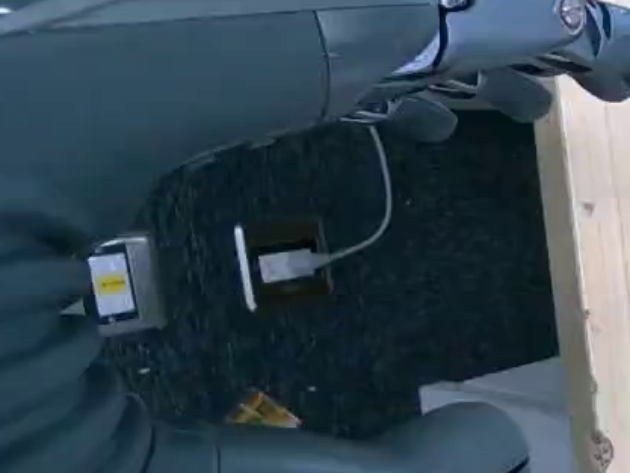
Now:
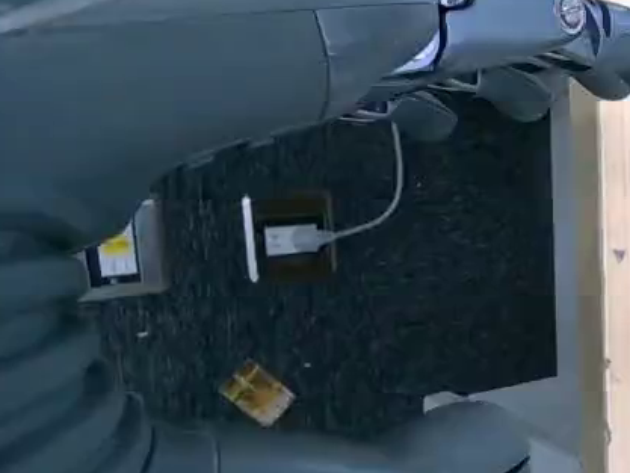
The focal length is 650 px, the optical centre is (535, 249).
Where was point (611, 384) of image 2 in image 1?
[592, 335]
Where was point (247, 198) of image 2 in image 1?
[239, 228]
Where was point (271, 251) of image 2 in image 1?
[266, 279]
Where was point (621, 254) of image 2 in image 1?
[590, 207]
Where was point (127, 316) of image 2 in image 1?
[127, 353]
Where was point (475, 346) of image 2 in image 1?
[478, 359]
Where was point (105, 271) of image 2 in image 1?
[102, 311]
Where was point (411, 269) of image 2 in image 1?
[408, 287]
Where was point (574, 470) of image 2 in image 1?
[566, 430]
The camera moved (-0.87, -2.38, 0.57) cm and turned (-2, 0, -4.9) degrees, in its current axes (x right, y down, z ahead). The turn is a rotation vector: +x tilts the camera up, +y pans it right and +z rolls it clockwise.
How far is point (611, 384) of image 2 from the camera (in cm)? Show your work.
Same point in image 1: (592, 335)
Lens distortion: small
With the camera's turn undone = (592, 335) rotated by (2, 0, 4.9) degrees = (585, 317)
Shift in y = 317 - 384 = -67 px
Pixels from centre = 317 - 249 = 68 px
Depth = (focal length * move down - pixels from centre * move ahead) / shift = (650 * (-2.38) - 68 * 0.57) / (-67) = (-1547 - 38.76) / (-67) = -1585.76 / (-67) = 23.7 cm
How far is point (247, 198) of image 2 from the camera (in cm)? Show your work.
Same point in image 1: (239, 228)
Lens distortion: small
With the camera's turn undone = (239, 228) rotated by (2, 0, 4.9) degrees = (242, 180)
Shift in y = 180 - 198 = -18 px
Pixels from centre = 180 - 249 = -69 px
Depth = (focal length * move down - pixels from centre * move ahead) / shift = (650 * (-2.38) - (-69) * 0.57) / (-18) = (-1547 - (-39.33)) / (-18) = -1507.67 / (-18) = 83.8 cm
